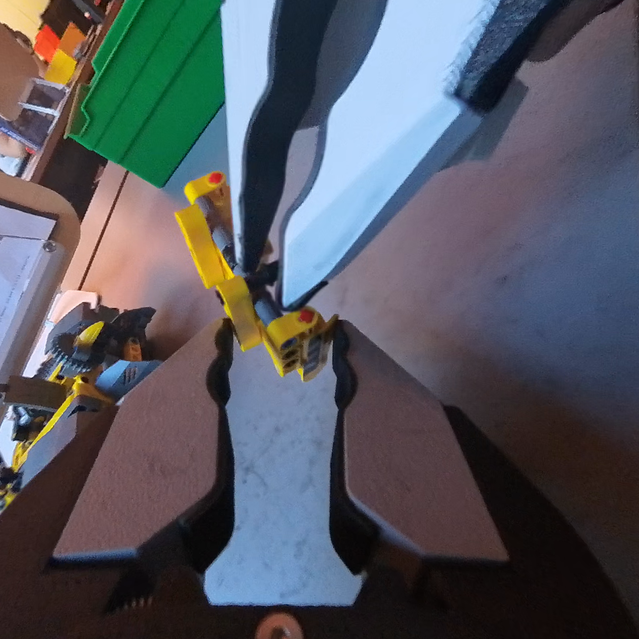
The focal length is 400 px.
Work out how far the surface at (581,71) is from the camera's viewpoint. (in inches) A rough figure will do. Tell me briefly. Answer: The camera is separated from the surface at (581,71) by 7 in.
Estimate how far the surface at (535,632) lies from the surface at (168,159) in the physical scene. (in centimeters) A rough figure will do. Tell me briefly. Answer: From the surface at (168,159) to the surface at (535,632) it is 49 cm.
